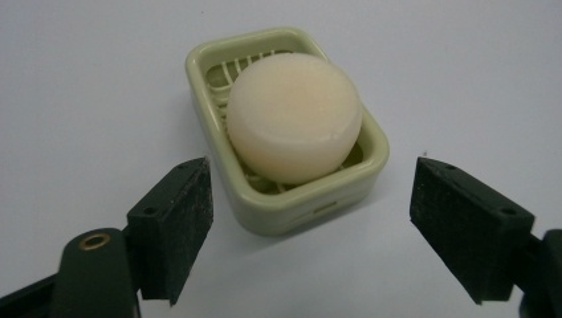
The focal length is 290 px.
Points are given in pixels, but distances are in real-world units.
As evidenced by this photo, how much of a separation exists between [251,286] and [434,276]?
9.2 cm

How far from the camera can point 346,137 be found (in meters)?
0.134

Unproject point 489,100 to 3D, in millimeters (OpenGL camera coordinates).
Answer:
(155, 44, -213)

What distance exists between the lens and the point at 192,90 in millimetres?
162

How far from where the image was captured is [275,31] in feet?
0.625

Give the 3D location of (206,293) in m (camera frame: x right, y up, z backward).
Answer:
(-0.035, -0.063, -0.134)

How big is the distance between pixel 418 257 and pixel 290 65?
119mm

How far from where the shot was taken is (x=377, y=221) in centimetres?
15.8

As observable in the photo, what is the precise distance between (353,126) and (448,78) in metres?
0.137

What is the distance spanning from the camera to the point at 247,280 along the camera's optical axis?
5.45 inches

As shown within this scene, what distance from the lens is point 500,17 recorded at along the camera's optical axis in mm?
271

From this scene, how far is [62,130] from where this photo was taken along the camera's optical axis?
17.8 cm

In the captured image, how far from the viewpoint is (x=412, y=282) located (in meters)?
0.142

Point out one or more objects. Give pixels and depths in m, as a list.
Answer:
- pale green soap dish [370, 170]: 0.139 m
- round cream soap bar [296, 115]: 0.133 m

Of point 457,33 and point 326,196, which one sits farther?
point 457,33

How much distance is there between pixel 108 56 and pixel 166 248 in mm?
208

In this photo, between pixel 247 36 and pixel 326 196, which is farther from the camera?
pixel 247 36

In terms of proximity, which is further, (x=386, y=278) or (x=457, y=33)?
(x=457, y=33)
